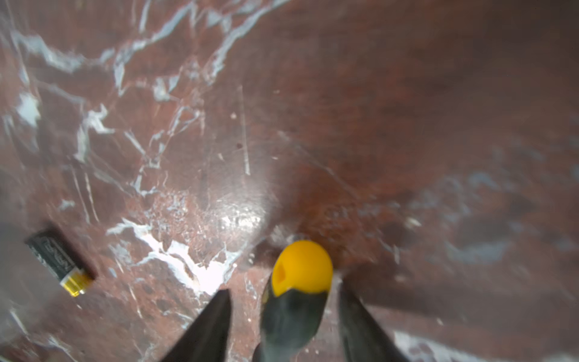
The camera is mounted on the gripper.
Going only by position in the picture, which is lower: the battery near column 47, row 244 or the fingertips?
the fingertips

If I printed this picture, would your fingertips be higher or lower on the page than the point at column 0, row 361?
higher

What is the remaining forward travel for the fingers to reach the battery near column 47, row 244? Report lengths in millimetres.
about 46 mm

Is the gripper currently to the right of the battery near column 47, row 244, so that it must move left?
yes

